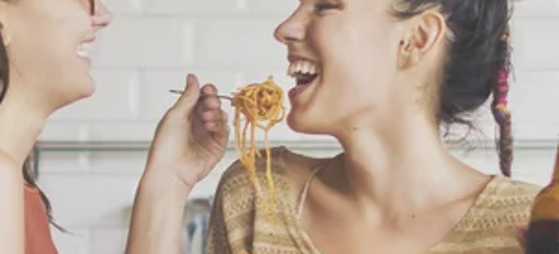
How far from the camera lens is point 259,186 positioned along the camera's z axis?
3.02 metres

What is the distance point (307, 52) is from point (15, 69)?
477 millimetres

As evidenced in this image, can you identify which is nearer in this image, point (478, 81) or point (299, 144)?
point (478, 81)

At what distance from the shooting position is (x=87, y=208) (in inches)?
226

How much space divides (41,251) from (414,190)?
1.92ft

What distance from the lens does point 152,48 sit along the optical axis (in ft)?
18.8

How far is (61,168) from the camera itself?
18.8ft

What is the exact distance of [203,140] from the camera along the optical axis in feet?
10.5

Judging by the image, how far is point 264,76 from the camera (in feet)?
18.6

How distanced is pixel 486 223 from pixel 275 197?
36cm

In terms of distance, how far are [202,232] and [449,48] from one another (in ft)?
8.20

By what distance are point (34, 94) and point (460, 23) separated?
28.0 inches

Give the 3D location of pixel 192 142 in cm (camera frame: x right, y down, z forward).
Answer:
(-15, 3, 320)

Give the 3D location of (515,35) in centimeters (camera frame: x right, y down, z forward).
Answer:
(71, -27, 565)

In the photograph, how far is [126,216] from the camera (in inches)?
226

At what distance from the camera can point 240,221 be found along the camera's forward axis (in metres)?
3.00

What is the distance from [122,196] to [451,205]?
9.53 feet

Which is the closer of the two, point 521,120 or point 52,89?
point 52,89

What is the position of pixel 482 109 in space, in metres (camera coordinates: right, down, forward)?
(0.37, -0.03, 3.41)

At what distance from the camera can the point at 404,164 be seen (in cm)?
297
